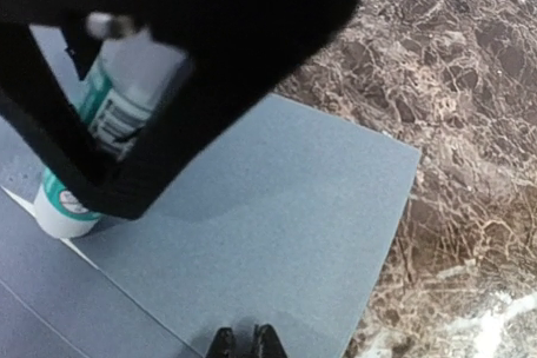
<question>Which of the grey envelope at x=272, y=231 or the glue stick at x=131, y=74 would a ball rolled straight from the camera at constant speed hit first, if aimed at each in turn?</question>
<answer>the glue stick</answer>
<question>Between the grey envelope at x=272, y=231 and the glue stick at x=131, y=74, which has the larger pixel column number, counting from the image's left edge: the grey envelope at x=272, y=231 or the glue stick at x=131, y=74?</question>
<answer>the grey envelope</answer>
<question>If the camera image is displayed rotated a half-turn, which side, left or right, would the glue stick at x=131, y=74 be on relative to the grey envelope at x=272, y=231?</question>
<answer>right</answer>
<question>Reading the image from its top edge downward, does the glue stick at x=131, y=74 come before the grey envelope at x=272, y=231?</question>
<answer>yes</answer>
